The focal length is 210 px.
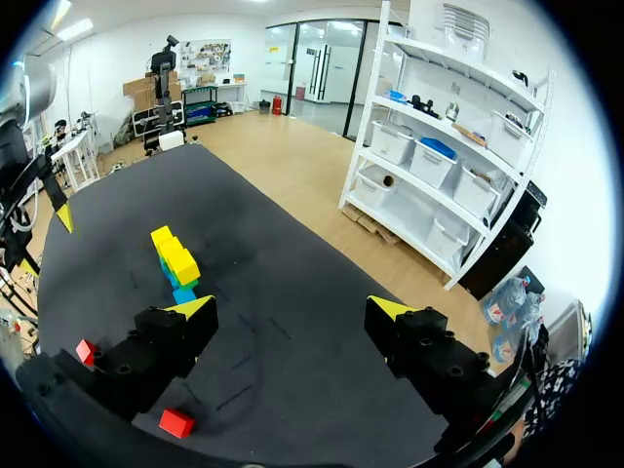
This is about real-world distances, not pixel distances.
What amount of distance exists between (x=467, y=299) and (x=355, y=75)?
317.7cm

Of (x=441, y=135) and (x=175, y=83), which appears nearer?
(x=441, y=135)

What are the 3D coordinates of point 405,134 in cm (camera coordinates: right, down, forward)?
(67.9, -59.6, 109.5)

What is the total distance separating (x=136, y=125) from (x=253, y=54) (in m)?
2.744

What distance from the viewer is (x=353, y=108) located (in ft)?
9.145

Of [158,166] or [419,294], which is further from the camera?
[419,294]

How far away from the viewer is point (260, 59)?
316.0 centimetres

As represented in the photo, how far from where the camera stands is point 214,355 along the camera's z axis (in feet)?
0.728

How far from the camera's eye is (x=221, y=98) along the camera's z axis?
3.214 metres

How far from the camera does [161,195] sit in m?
0.452

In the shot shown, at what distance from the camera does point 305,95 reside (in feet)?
10.843

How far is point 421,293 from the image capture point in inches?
44.87

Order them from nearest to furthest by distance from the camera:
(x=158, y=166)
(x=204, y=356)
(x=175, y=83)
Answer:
(x=204, y=356), (x=158, y=166), (x=175, y=83)

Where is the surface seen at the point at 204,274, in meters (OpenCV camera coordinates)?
(-0.158, 0.079, 0.314)

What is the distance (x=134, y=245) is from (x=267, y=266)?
0.955 ft

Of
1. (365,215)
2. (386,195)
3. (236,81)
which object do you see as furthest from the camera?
(236,81)

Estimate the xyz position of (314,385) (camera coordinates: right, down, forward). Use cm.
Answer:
(2.0, 20.6, 20.9)

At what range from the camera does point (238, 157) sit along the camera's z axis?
218.7 centimetres

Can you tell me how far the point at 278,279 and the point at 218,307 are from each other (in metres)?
0.108

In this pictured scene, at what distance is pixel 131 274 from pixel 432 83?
193.2cm

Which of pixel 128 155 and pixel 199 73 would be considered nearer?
pixel 128 155

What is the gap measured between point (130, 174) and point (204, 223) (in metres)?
0.434

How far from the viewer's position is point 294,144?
2613mm
